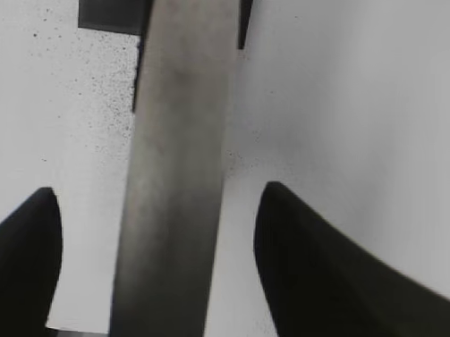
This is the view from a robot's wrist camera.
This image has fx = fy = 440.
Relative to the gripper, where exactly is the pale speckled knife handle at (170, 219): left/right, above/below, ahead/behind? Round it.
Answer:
0 cm to the right; 3 cm up; 4 cm back
